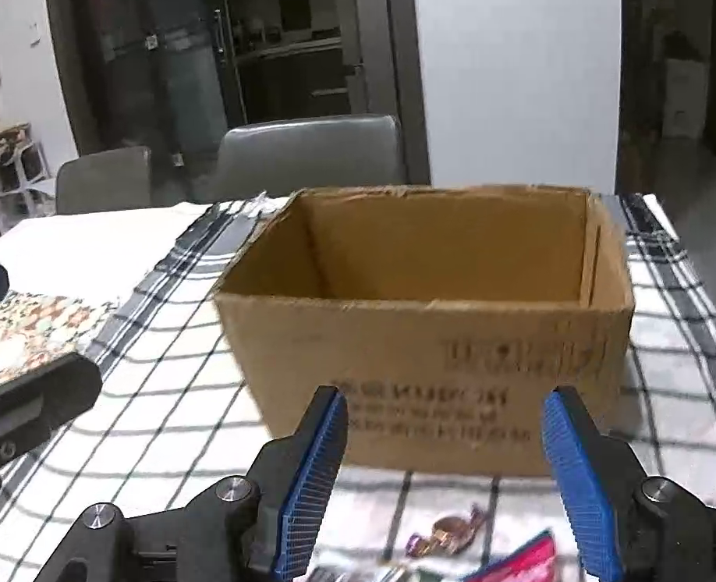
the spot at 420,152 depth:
147.7 centimeters
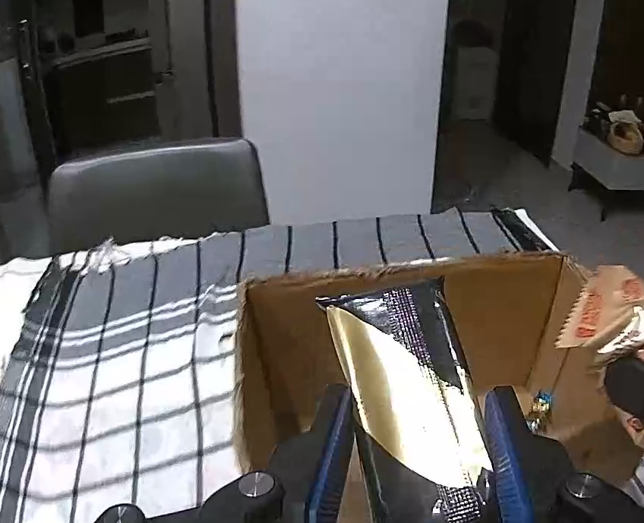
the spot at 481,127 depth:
326.6 centimeters
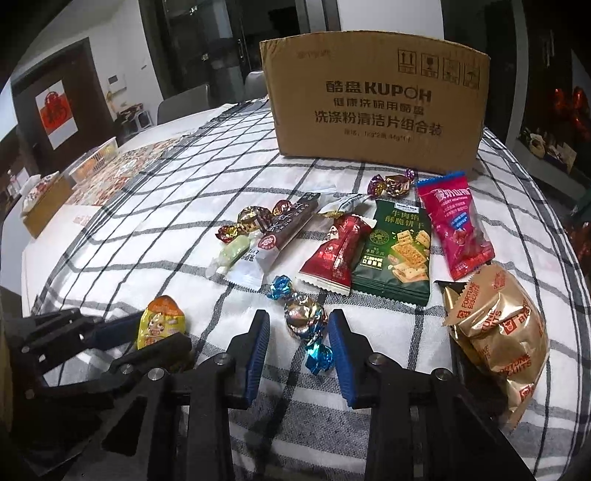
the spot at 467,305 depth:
8.3 centimeters
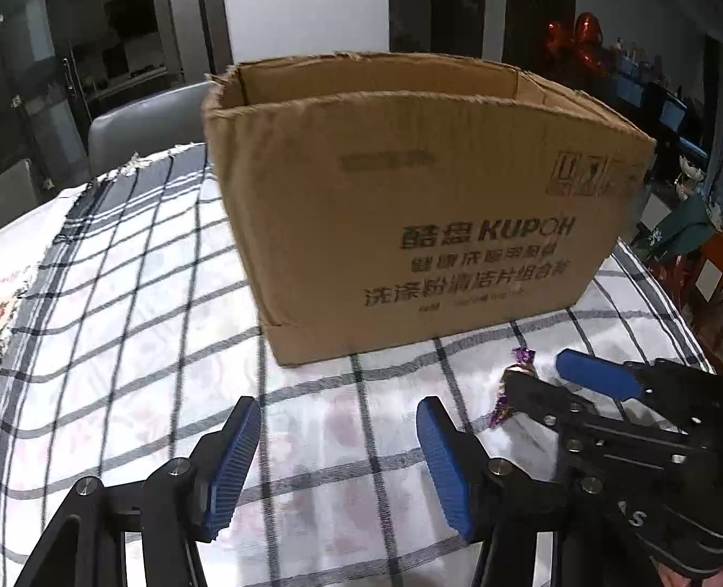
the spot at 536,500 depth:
6.1 centimeters
